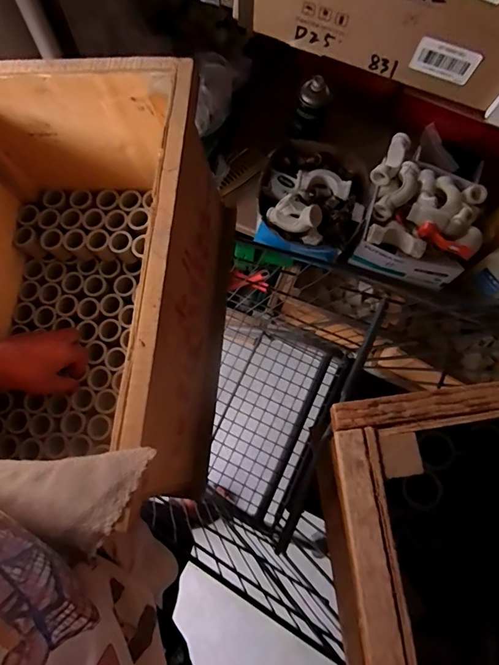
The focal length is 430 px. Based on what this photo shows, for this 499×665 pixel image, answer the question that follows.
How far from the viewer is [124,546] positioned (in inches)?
15.62

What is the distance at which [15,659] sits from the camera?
0.673ft

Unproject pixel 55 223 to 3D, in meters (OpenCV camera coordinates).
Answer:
(-0.266, -0.149, 0.584)

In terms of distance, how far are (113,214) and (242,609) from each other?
46.39 inches

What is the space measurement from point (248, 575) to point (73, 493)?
0.369 metres

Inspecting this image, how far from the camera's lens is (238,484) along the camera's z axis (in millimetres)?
898

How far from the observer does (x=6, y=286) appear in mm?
564

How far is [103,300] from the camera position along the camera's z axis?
1.914ft

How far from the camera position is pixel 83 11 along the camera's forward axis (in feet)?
1.869

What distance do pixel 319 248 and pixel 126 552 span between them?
57.7 cm

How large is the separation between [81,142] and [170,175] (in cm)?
21.3

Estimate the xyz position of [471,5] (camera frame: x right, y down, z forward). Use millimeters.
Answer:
(158, -232, 303)

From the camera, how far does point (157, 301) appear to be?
1.077ft

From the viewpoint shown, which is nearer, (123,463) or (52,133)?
(123,463)

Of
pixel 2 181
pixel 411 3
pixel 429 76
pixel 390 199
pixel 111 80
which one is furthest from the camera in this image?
pixel 390 199

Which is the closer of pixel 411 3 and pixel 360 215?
pixel 411 3

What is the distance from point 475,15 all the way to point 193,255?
303mm

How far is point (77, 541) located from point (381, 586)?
197 millimetres

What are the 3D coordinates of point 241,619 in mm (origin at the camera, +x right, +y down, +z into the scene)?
(-22, 828, 1226)

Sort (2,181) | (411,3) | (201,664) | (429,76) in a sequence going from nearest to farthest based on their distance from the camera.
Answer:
(411,3) < (429,76) < (2,181) < (201,664)

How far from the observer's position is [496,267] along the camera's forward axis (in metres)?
0.790

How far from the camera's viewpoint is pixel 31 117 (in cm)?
46.7

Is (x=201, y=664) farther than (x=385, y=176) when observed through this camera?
Yes
